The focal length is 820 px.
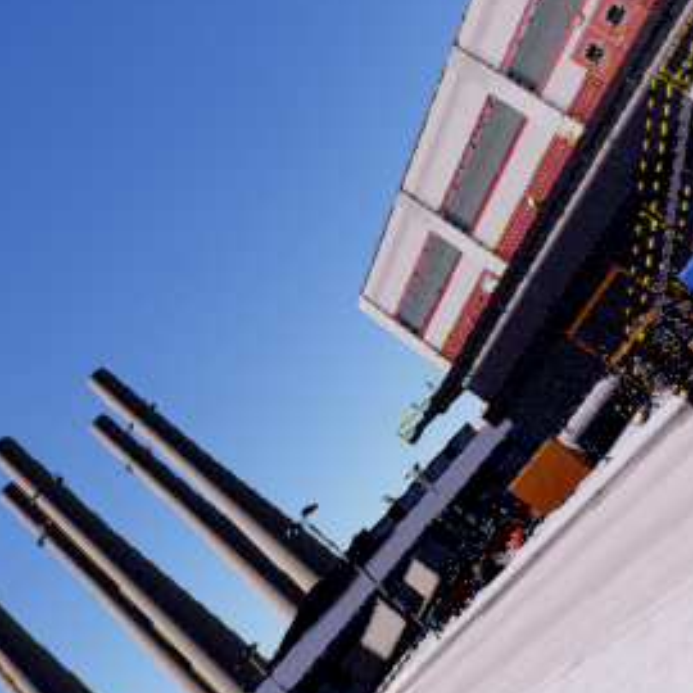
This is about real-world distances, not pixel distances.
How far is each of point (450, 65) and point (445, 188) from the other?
236 inches

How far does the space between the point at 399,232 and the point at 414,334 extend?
6317mm

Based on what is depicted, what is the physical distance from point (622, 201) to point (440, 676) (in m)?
20.6

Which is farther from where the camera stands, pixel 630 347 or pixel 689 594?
pixel 630 347

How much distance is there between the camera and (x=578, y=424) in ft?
118

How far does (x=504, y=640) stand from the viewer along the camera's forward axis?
23.9m

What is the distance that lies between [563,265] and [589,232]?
88.3 inches

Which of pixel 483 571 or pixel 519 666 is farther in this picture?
pixel 483 571

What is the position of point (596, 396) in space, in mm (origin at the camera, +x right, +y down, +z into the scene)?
(11201, 2247, 37168)

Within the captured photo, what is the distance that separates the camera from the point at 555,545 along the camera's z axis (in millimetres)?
29300

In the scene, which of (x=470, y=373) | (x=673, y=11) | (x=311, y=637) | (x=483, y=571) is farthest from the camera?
(x=311, y=637)

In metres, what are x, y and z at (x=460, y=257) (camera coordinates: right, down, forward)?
(5.64, -4.37, 40.85)

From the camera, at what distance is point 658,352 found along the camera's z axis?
21.9m

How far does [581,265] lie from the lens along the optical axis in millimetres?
35146

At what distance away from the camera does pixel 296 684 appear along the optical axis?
68.3 m

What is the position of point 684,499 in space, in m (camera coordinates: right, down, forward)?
(6.39, 2.89, 15.75)

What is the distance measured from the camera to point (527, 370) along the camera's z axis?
4038 centimetres

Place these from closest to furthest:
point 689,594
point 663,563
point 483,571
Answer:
point 689,594
point 663,563
point 483,571

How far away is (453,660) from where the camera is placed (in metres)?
32.9

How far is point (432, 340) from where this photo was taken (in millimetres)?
45382

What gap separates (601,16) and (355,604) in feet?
189

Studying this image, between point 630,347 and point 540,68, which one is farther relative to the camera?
point 630,347

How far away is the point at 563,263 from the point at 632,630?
91.1 ft
